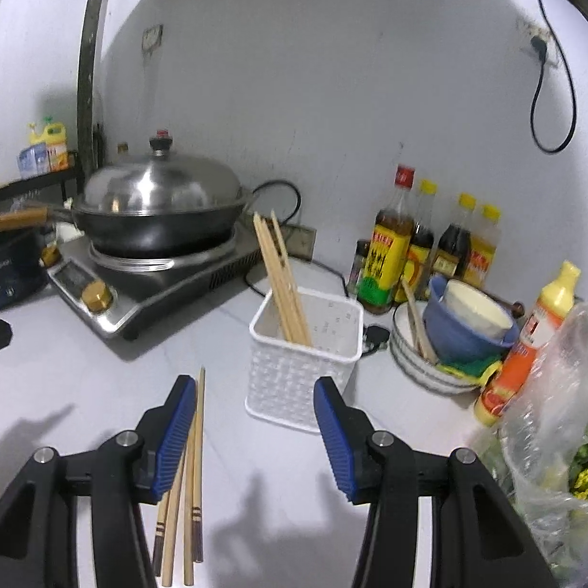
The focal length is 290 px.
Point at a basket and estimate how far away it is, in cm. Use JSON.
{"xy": [286, 369], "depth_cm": 26.0}
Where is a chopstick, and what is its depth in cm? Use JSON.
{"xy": [294, 326], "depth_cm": 30.2}
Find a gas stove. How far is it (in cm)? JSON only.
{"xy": [119, 296], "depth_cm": 35.9}
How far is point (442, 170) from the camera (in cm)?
41.7
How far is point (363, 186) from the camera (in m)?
0.528
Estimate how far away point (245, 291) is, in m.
0.538
